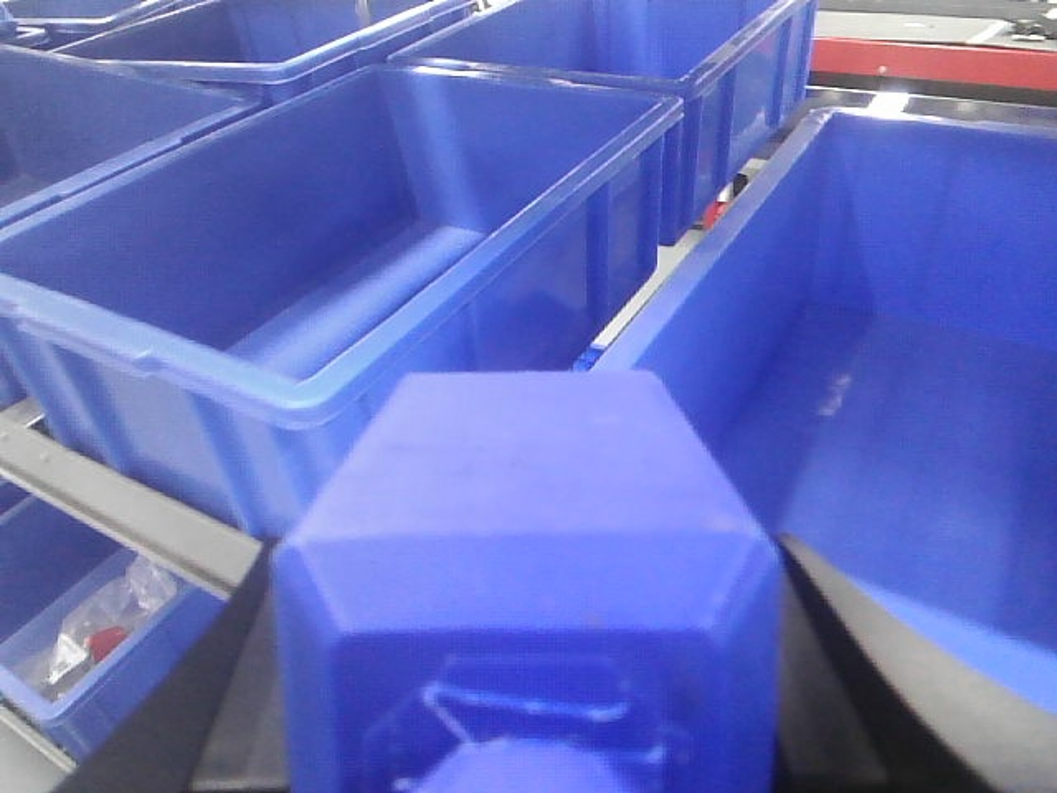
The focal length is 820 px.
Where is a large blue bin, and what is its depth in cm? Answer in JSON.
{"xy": [192, 397], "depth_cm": 46.5}
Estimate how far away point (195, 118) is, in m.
0.847
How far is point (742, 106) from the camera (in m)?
0.879
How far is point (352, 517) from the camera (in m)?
0.075
